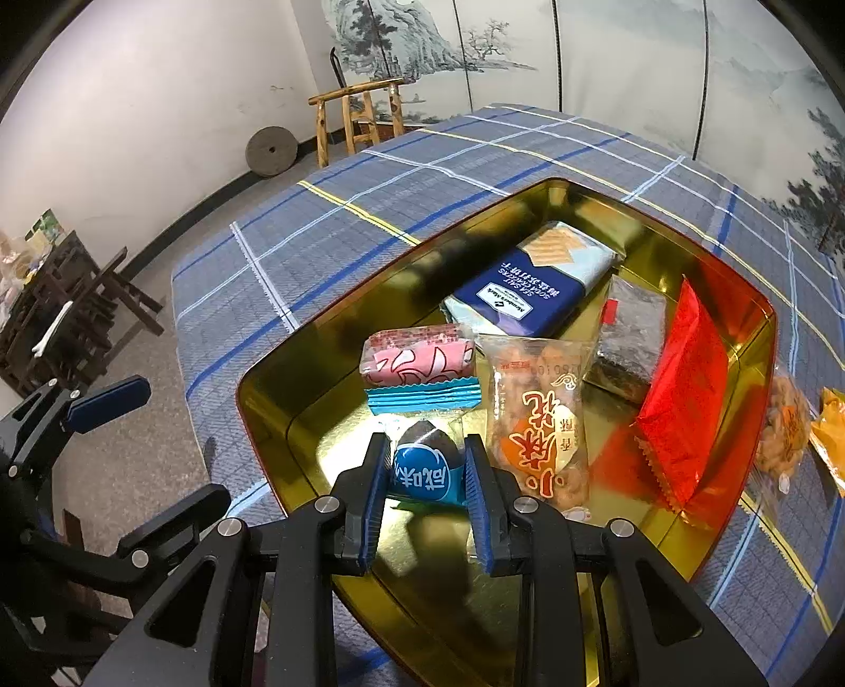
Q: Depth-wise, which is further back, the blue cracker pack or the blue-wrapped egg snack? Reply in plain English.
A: The blue cracker pack is the more distant one.
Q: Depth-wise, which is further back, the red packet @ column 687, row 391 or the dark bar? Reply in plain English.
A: The dark bar is the more distant one.
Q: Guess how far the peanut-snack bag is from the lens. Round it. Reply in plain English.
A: It's 12 cm away.
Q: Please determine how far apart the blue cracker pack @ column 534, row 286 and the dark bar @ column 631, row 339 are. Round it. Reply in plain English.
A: Roughly 6 cm in a straight line.
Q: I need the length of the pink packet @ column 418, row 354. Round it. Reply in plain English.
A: It comes to about 5 cm.
